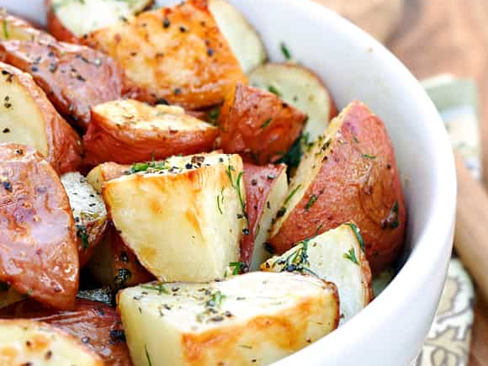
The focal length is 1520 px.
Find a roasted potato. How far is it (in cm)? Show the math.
Location: (221, 326)
Edges: (129, 346), (338, 303)
Size in pixels = √((338 - 129)² + (346 - 303)²) = 213 px
True size ≈ 4.7 cm
Depth = focal length · true size / size in pixels = 1520 · 4.7 / 213 = 33.5 cm
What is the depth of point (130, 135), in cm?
38.1
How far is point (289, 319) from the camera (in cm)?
33.3
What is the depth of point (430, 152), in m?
0.390
